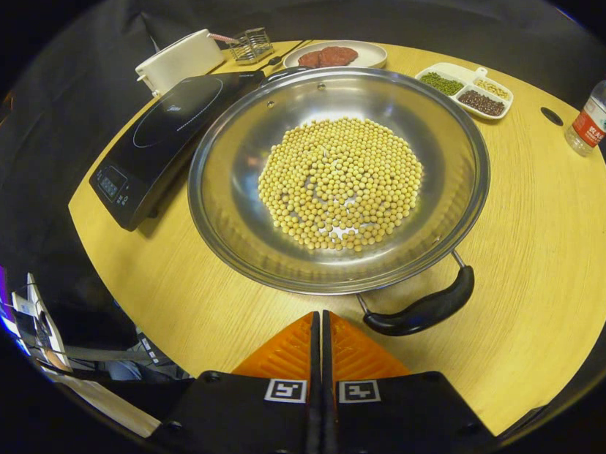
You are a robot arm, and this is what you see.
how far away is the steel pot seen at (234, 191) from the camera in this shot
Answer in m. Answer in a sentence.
Along the camera's viewing axis, the steel pot seen at (234, 191) is 0.226 m out.
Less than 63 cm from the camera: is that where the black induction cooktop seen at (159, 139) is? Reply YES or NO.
YES.
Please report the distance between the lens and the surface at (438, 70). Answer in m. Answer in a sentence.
In camera coordinates, the surface at (438, 70) has a depth of 0.274 m.
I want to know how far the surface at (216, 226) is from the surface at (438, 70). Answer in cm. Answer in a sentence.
Measured in 3D, the distance from the surface at (216, 226) to the surface at (438, 70) is 44.6 cm.
